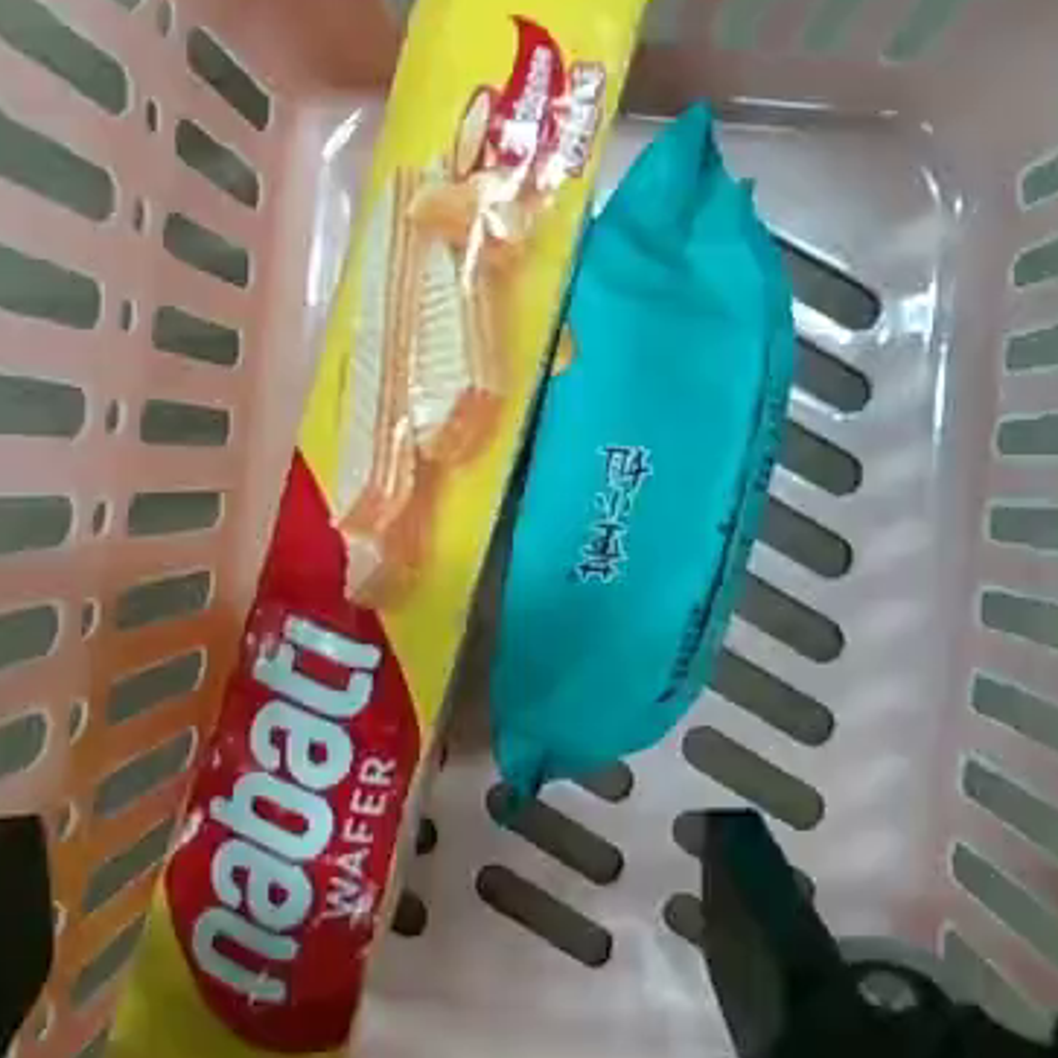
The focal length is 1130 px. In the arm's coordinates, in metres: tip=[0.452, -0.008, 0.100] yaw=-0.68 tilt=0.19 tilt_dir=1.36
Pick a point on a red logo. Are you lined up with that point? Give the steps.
Red logo: at (292, 817)
Spot straight below the gripper: (387, 818)
Offset right in the picture ≈ -0.013 m
Offset up in the picture ≈ 0.001 m
Picture right, in the arm's axes = (cos(yaw), sin(yaw)) = (cos(-0.68), sin(-0.68)) = (0.778, -0.629)
Picture up, in the arm's axes = (-sin(yaw), cos(yaw)) = (0.629, 0.778)
Move = offset right × picture right + offset up × picture up = -0.013 × (0.778, -0.629) + 0.001 × (0.629, 0.778) = (-0.009, 0.009) m
Goal = tip + move = (0.452, -0.008) + (-0.009, 0.009) = (0.443, 0.001) m
Distance to move = √((-0.009)² + 0.009²) = 0.013 m
Lined up (within 0.02 m)? 0.013 < 0.02, so yes
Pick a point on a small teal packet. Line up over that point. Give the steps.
Small teal packet: at (645, 494)
Spot straight below the gripper: (387, 818)
Offset right in the picture ≈ 0.040 m
Offset up in the picture ≈ 0.045 m
Picture right, in the arm's axes = (cos(yaw), sin(yaw)) = (cos(-0.68), sin(-0.68)) = (0.778, -0.629)
Picture up, in the arm's axes = (-sin(yaw), cos(yaw)) = (0.629, 0.778)
Move = offset right × picture right + offset up × picture up = 0.040 × (0.778, -0.629) + 0.045 × (0.629, 0.778) = (0.059, 0.010) m
Goal = tip + move = (0.452, -0.008) + (0.059, 0.010) = (0.511, 0.002) m
Distance to move = √(0.059² + 0.010²) = 0.060 m
Already lined up (within 0.02 m)? 0.060 ≥ 0.02, so no
